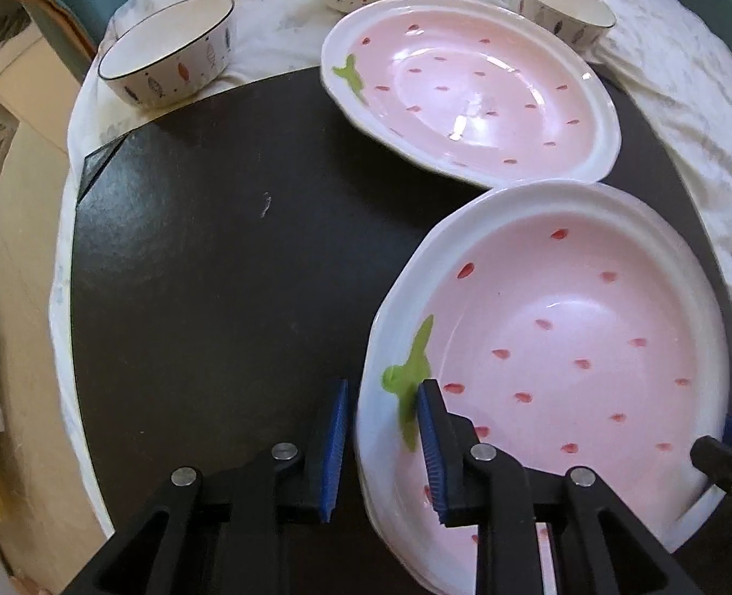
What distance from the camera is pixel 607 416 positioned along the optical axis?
0.120 meters

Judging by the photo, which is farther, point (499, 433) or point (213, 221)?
point (213, 221)

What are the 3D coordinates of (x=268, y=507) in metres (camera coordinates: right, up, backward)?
(-0.021, -0.044, -0.058)

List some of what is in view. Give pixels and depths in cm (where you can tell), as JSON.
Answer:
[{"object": "top strawberry plate", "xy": [566, 347], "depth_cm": 12.9}, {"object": "black tabletop", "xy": [214, 281], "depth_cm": 15.3}, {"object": "white cloth", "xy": [703, 119]}]

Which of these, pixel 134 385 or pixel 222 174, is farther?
pixel 222 174

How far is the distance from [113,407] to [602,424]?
252mm

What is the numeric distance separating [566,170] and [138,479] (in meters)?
0.290

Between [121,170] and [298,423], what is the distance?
0.660ft

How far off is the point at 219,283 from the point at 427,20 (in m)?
0.231

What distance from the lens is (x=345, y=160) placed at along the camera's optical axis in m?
0.168

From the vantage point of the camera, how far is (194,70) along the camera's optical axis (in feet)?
0.521

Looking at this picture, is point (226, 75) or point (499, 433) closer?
point (499, 433)

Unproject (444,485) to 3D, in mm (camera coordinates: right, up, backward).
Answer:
(17, -42, -65)

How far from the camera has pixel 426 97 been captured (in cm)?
17.7

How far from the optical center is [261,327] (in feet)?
0.487

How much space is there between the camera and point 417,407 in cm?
10.9

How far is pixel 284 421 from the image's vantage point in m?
0.139

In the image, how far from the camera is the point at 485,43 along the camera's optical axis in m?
0.188
